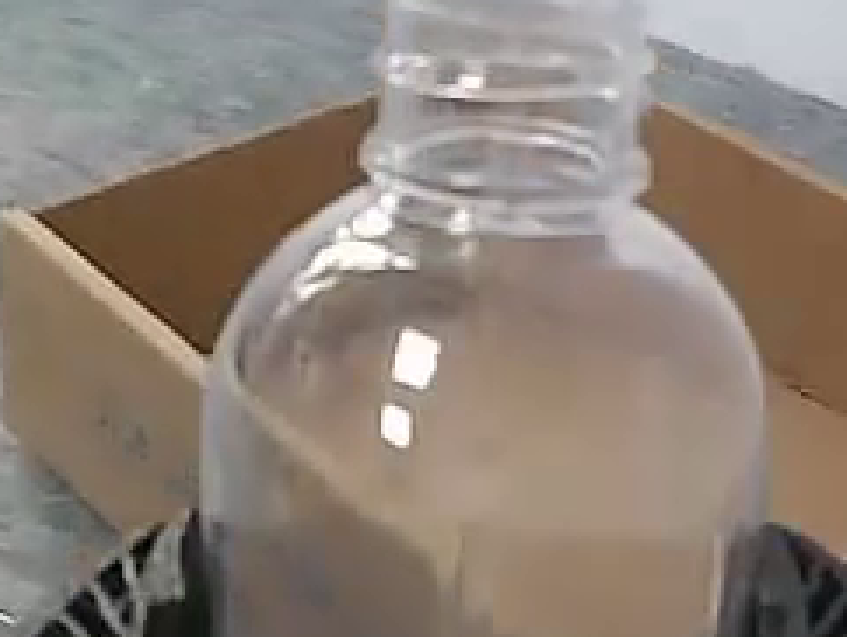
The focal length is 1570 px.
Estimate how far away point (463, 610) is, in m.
0.113
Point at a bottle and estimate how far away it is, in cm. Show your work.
Pixel: (484, 477)
Edge pixels: (211, 527), (743, 530)
Size in the image = √((743 − 211)² + (530 − 527)²) = 532 px
Physical size ≈ 4.1 cm
Depth = focal length × physical size ÷ size in the image = 1570 × 4.1 ÷ 532 = 12.1 cm
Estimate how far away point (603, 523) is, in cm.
11.4
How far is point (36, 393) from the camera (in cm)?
31.7
